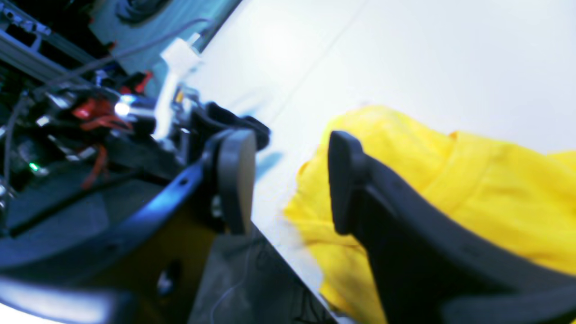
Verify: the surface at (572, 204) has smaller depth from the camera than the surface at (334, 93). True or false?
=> True.
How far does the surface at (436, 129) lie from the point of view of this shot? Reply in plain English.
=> 225 millimetres.
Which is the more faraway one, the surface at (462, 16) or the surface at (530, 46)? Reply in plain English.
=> The surface at (462, 16), it's more distant.
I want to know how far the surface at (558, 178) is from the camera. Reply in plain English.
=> I'd estimate 175 millimetres.
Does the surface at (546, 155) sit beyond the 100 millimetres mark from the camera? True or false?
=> True.
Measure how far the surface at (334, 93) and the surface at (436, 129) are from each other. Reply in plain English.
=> ~117 millimetres
